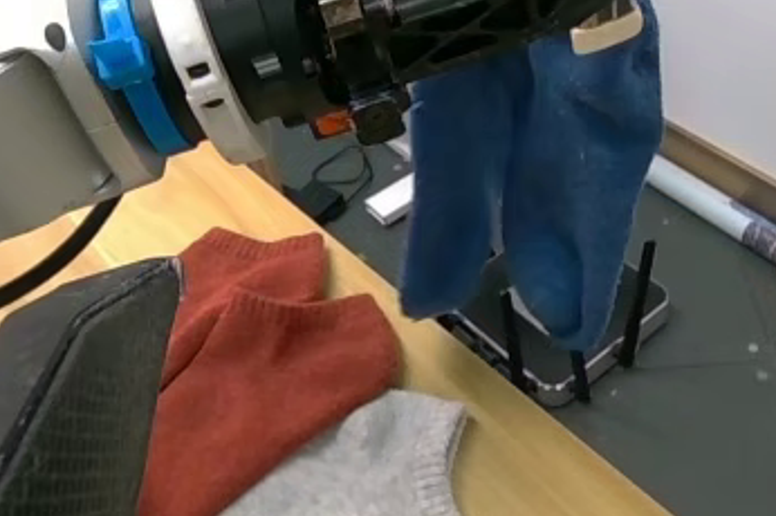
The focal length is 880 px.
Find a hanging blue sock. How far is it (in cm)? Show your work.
Position in the image: (541, 169)
Endpoints: (513, 148), (642, 176)
Size in pixels = √((642 - 513)² + (176 - 148)²) = 132 px
Actual size ≈ 4.8 cm
Depth = focal length × actual size / size in pixels = 880 × 4.8 / 132 = 32.0 cm
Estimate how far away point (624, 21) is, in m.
0.246
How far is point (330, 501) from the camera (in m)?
0.369
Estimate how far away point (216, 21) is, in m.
0.211
